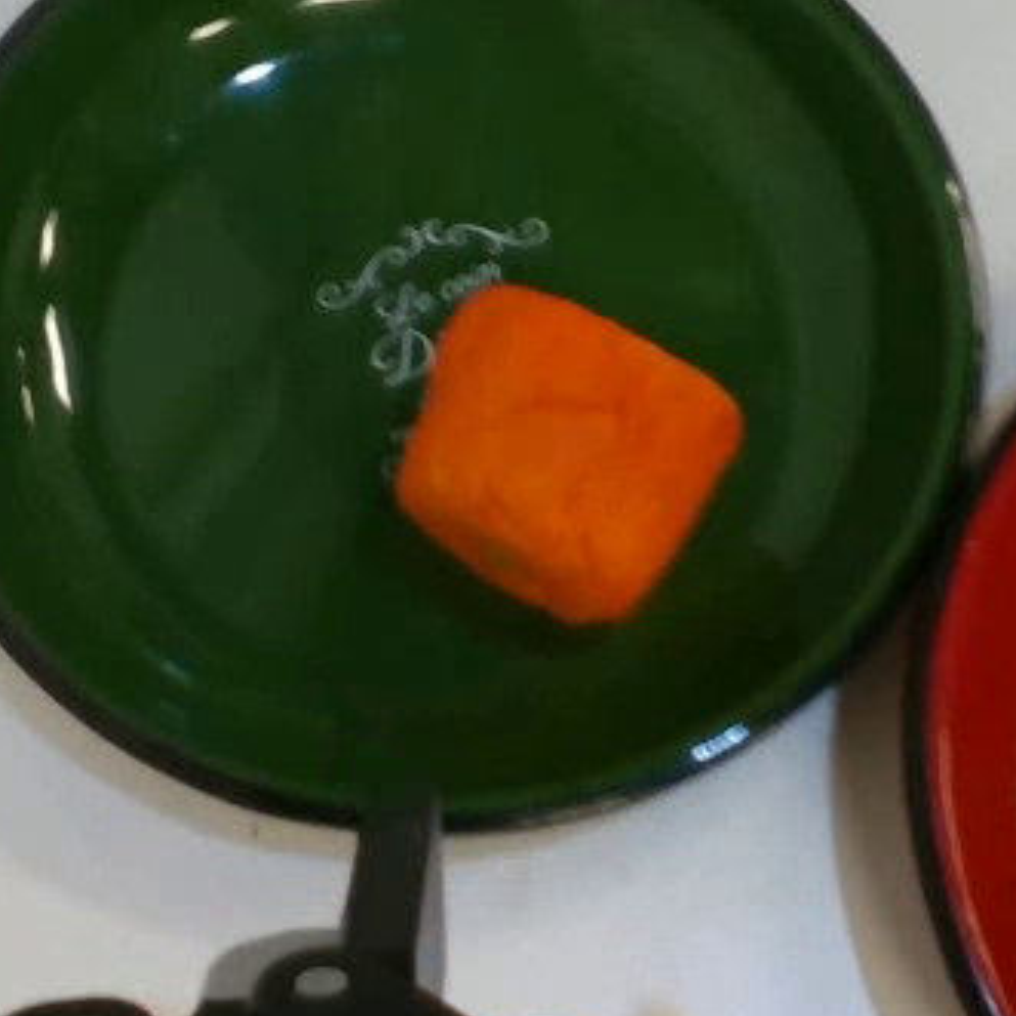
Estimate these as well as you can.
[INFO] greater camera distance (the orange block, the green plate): green plate
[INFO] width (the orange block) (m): 0.06
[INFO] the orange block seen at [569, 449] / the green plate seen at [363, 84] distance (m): 0.13
